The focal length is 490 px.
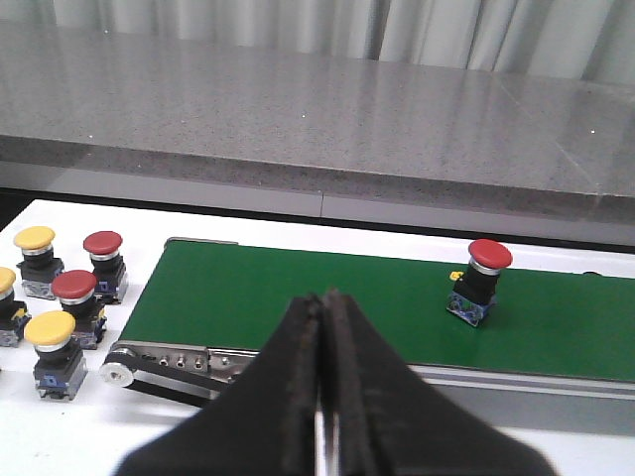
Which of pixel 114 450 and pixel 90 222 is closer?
pixel 114 450

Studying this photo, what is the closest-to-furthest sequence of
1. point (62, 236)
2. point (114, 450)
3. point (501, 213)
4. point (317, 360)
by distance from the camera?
1. point (317, 360)
2. point (114, 450)
3. point (62, 236)
4. point (501, 213)

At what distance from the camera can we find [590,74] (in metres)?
1.246

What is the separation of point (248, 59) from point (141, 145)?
1.685 ft

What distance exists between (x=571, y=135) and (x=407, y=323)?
58.0 centimetres

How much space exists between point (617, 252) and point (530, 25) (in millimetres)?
680

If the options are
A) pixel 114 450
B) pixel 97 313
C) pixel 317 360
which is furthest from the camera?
pixel 97 313

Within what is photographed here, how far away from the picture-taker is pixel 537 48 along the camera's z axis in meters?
1.221

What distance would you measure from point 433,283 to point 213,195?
34.6cm

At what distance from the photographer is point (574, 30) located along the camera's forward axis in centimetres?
116.9

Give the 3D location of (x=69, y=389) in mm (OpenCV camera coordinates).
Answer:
(-215, 150, 426)

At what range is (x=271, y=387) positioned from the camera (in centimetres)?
7.5

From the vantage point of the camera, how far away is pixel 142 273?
0.587m

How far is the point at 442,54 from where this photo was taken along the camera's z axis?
1.187 metres

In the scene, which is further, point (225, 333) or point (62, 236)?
point (62, 236)

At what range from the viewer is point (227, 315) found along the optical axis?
0.441m

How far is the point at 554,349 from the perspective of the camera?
0.436m

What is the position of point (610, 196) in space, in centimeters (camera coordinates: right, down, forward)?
(38.9, -2.5, 65.3)

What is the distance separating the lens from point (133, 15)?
3.904 feet

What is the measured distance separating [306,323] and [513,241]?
679mm

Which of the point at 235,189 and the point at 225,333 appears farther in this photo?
the point at 235,189

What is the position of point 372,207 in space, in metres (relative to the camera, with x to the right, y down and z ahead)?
(0.077, -0.012, 0.694)

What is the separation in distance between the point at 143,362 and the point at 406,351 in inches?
8.58
